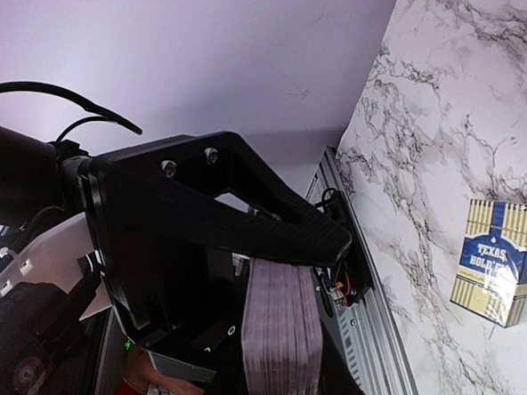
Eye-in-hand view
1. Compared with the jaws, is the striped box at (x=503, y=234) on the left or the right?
right
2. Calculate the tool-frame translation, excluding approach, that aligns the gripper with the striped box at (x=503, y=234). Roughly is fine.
17 cm to the right, 3 cm down
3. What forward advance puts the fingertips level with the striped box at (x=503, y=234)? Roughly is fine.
8 cm
